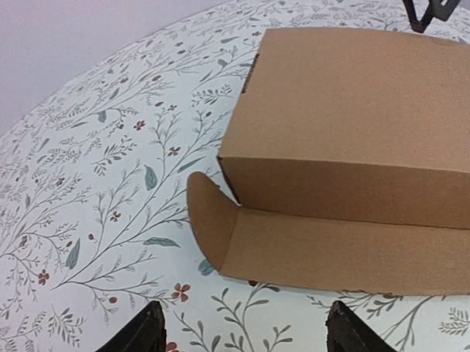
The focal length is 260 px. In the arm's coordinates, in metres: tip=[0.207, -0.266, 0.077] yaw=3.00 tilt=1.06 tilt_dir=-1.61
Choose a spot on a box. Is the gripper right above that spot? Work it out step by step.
Box: pixel (357, 155)
Going straight down, the gripper lands at: (267, 328)
Error right in the image ≈ 0.061 m
Error up in the image ≈ 0.080 m
Image right, in the arm's axes = (cos(yaw), sin(yaw)) = (cos(3.00), sin(3.00)) = (-0.990, 0.141)
Image up, in the arm's axes = (-sin(yaw), cos(yaw)) = (-0.141, -0.990)
Move = error right · image right + error up · image up = 0.061 · (-0.990, 0.141) + 0.080 · (-0.141, -0.990) = (-0.072, -0.071) m
Goal = tip + move = (0.207, -0.266) + (-0.072, -0.071) = (0.135, -0.337) m
Distance to move = √((-0.072)² + (-0.071)²) = 0.101 m
Lined up (within 0.02 m)? 0.101 ≥ 0.02, so no
